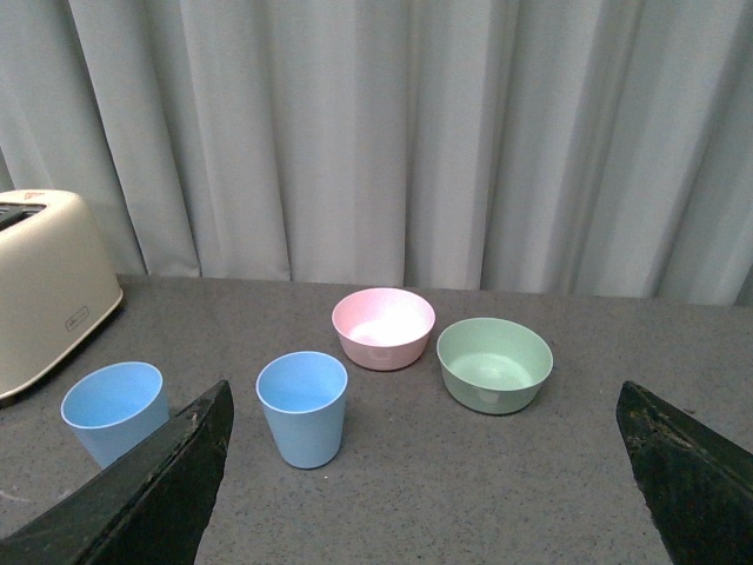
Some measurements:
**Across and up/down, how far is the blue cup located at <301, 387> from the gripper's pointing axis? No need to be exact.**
Shift 3 inches left and 9 inches down.

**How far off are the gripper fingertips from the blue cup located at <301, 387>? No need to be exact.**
I'd put it at 14 inches.

